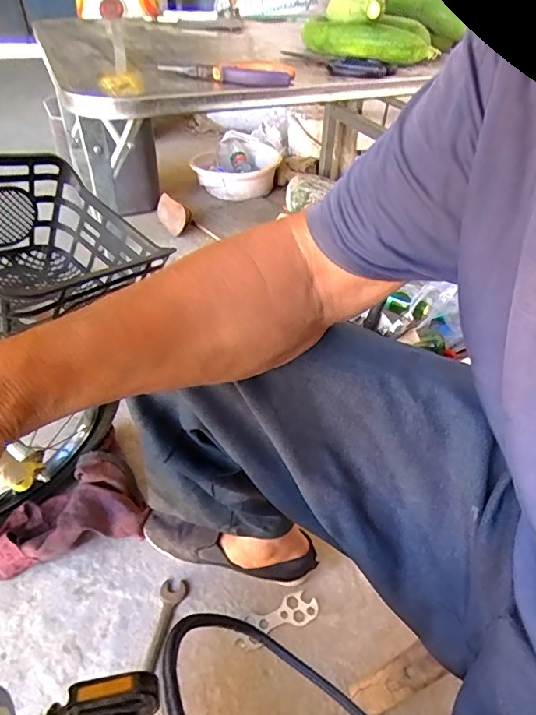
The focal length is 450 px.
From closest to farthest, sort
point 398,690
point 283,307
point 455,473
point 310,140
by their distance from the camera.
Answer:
point 283,307
point 455,473
point 398,690
point 310,140

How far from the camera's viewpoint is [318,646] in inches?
23.80

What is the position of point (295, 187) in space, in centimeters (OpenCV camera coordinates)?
(8.8, -54.0, 143.3)

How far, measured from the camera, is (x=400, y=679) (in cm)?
49.0

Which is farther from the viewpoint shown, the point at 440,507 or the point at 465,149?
the point at 440,507

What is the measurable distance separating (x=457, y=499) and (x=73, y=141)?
114.5 cm

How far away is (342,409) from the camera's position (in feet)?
1.128

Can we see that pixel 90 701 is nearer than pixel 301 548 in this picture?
Yes

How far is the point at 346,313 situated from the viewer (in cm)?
32.9

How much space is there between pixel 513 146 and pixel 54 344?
0.245 m

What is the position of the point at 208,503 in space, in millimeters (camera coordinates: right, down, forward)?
(-71, 175, 542)

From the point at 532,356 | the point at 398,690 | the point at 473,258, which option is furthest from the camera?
the point at 398,690

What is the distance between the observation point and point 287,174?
1746 millimetres

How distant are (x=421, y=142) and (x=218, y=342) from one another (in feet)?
0.526

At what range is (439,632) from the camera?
0.347 meters

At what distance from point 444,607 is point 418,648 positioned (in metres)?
0.169

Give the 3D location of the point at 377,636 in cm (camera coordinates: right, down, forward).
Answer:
(14.9, 38.1, 61.6)

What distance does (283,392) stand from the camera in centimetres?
33.8

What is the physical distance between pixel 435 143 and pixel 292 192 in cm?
125.8

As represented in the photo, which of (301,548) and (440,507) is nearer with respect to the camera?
(440,507)

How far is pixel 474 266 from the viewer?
26.2 cm

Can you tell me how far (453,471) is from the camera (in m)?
0.337

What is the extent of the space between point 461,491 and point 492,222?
0.195 m
